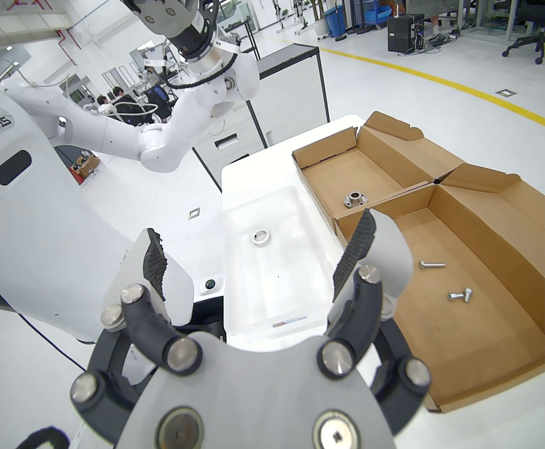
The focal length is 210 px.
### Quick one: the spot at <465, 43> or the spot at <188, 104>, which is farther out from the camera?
the spot at <465, 43>

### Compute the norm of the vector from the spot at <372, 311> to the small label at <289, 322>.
roughly 0.36 m

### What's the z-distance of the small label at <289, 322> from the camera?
roughly 0.38 m

